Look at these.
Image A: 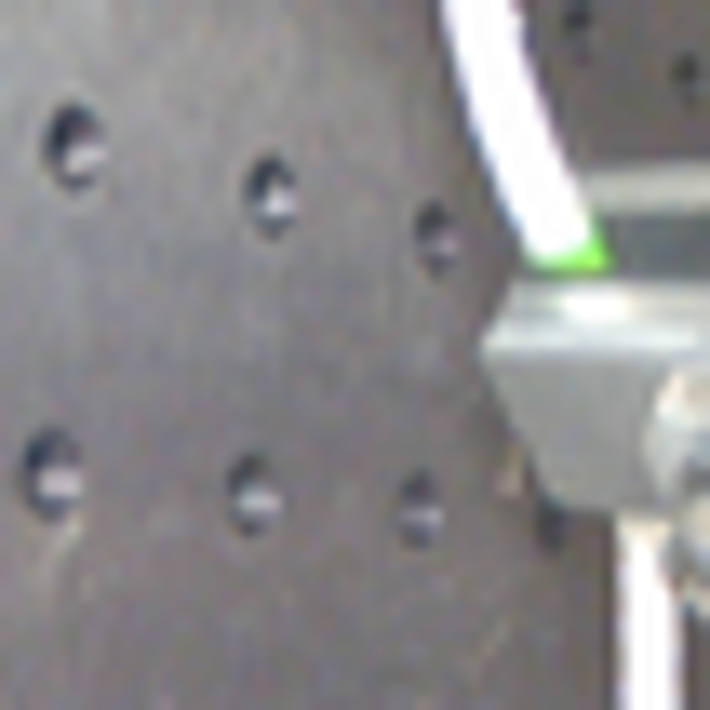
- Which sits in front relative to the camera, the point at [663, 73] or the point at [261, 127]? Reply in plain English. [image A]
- The nearer one is the point at [261, 127].
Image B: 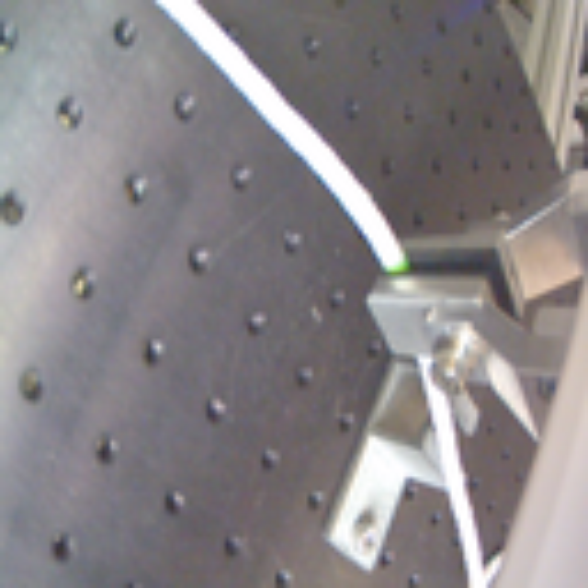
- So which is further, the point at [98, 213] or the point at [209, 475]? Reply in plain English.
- Looks like the point at [209, 475].
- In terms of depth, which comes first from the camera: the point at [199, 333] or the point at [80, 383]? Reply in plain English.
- The point at [80, 383], by the look of it.
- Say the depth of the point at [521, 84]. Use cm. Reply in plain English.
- The camera is 27.3 cm from the point at [521, 84].
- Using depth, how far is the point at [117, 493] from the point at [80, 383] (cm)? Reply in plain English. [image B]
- I get 2.6 cm.
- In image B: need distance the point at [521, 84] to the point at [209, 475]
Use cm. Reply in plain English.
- Best guess: 25.7 cm.
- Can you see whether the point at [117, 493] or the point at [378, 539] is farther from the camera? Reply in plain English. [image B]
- I'd go with the point at [378, 539].
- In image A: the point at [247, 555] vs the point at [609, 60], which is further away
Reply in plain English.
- The point at [609, 60] is deeper.
